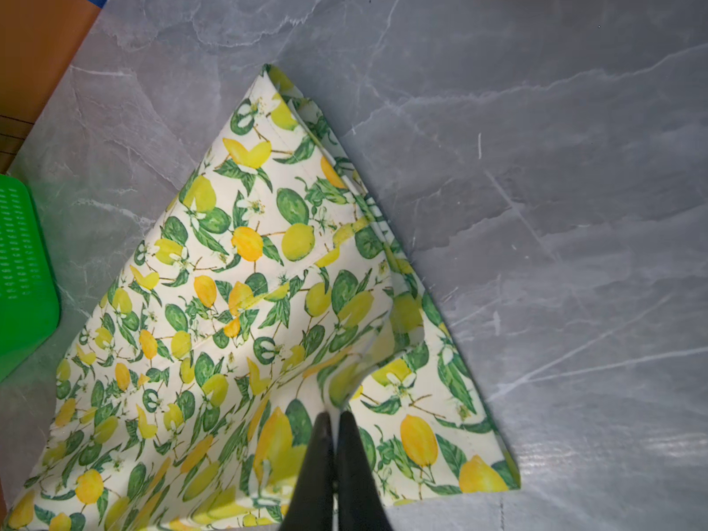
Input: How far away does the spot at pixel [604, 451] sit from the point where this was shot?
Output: 0.144 m
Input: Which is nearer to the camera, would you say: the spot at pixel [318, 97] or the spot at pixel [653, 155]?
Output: The spot at pixel [653, 155]
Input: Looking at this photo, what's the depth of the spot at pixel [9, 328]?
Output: 0.286 m
